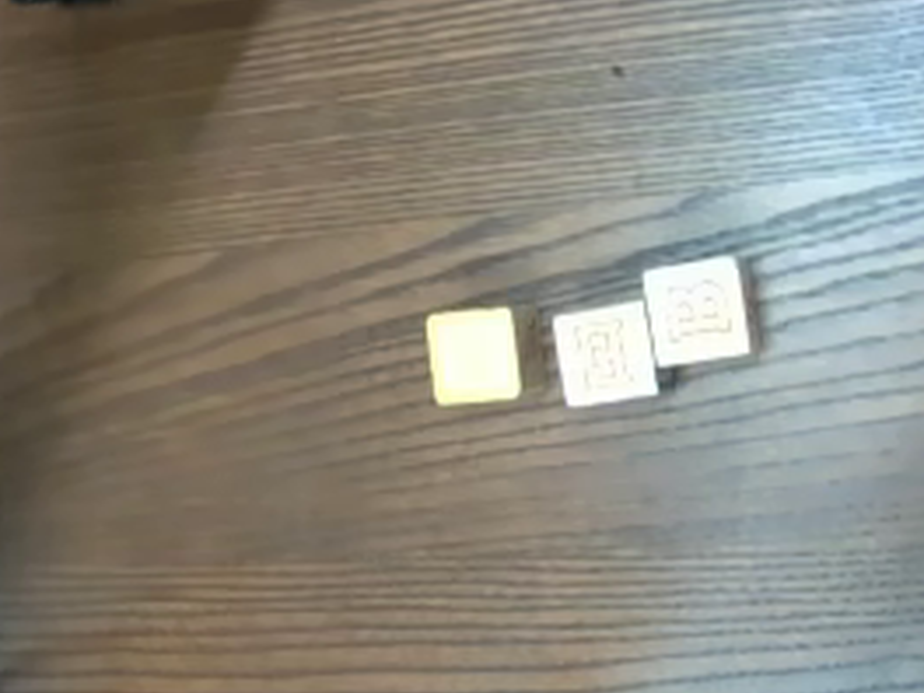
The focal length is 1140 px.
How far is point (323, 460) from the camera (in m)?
0.427
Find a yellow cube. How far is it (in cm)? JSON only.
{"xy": [474, 334], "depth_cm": 37.4}
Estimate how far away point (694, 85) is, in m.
0.370
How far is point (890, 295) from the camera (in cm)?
36.0
